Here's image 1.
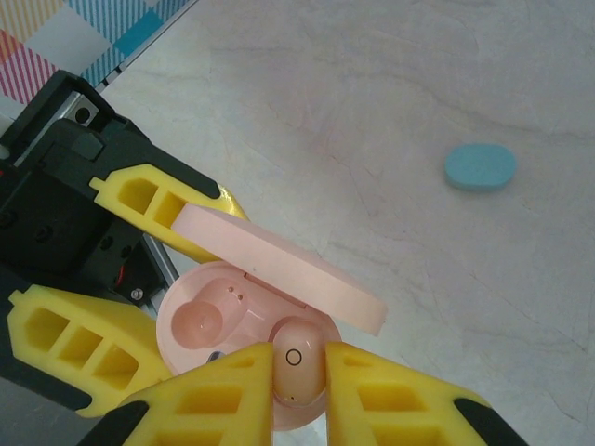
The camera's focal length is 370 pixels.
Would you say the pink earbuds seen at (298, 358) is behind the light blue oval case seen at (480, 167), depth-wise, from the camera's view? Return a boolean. False
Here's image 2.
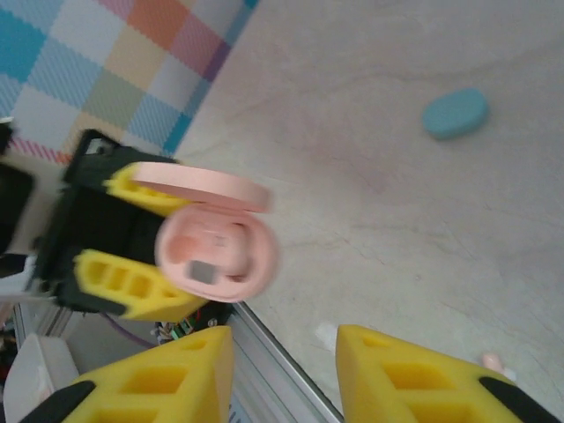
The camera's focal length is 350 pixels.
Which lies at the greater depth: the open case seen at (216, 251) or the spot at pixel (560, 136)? The spot at pixel (560, 136)
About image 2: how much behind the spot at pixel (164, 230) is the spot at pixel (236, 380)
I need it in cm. 28.6 centimetres
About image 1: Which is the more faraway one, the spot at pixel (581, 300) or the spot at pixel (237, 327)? The spot at pixel (581, 300)
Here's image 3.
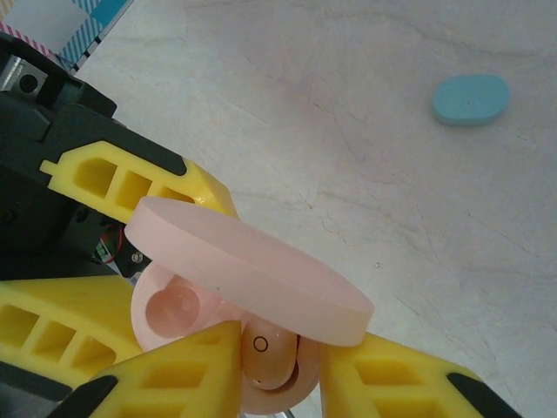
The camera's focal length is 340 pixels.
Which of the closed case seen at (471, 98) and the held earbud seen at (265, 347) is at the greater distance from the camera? The closed case
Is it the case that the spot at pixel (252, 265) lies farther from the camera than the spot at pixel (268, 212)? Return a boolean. False
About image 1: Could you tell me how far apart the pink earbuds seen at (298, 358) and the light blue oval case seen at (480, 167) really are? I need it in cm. 30.7 centimetres
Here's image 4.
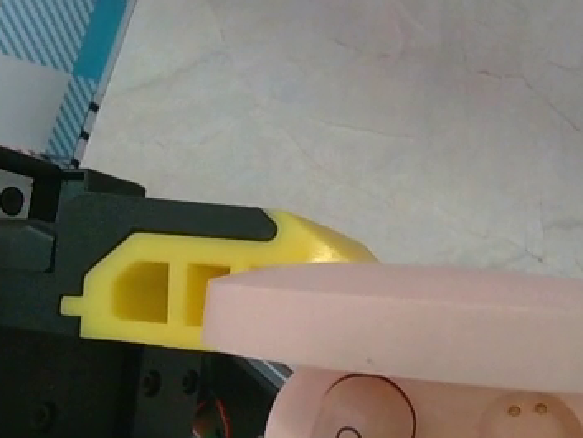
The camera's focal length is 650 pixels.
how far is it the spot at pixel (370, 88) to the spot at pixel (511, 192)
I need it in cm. 12.0 centimetres
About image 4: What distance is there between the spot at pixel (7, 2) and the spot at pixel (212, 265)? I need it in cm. 57.7 centimetres
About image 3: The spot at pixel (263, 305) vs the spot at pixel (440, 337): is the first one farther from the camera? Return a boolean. False
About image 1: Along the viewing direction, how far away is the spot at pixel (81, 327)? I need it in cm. 10.7 centimetres
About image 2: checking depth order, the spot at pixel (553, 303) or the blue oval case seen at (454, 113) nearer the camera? The spot at pixel (553, 303)
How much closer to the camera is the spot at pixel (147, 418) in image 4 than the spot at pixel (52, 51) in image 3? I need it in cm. 41.1 centimetres
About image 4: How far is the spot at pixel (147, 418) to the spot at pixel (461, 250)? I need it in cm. 25.4 centimetres
